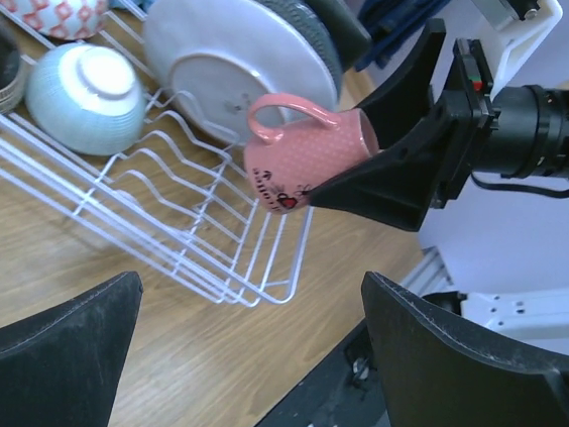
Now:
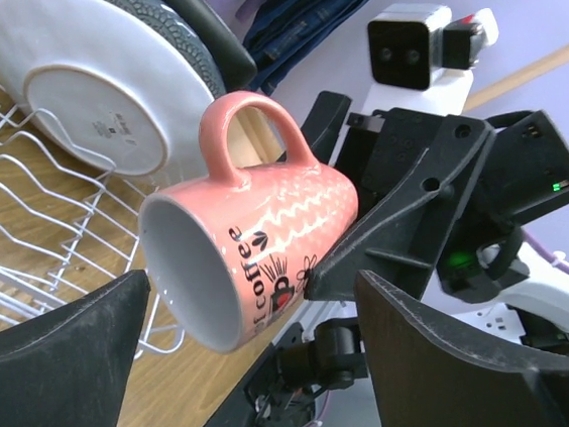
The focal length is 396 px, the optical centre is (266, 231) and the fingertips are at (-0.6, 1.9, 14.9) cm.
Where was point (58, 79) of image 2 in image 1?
[197, 65]
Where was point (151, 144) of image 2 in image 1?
[270, 118]
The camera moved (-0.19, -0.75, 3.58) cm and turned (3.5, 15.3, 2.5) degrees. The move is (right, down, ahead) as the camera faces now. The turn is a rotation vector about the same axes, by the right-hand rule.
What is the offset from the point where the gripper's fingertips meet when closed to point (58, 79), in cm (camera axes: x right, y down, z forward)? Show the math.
Same point in image 1: (197, 65)
Lens distortion: small, but there's too little parallax to triangulate reliably
Estimated depth ≈ 30.9 cm
Right of the camera ≈ -16.5 cm
Down from the camera ≈ -12.0 cm
Offset = (right, down, depth) - fingertips = (-16.5, -12.0, 30.9) - (-0.6, 1.9, 14.9) = (-15.9, -13.9, 16.0) cm
If I closed now, would that point be between the fingertips? no
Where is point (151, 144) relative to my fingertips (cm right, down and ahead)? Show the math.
Same point in image 1: (270, 118)
Lens distortion: small
Without the rotation = (270, 118) rotated by (-3.5, -15.3, -2.5) degrees = (158, 143)
Parallax in x = 158 - 151 = 7 px, too small to triangulate
Estimated depth ≈ 34.9 cm
Right of the camera = (x - centre x) * depth / focal length = (151 - 266) * 34.9 / 396 = -10.1 cm
Down from the camera = (y - centre y) * depth / focal length = (144 - 231) * 34.9 / 396 = -7.7 cm
Offset = (right, down, depth) - fingertips = (-10.1, -7.7, 34.9) - (-0.6, 1.9, 14.9) = (-9.5, -9.6, 20.0) cm
If I closed now, would that point be between the fingertips? no
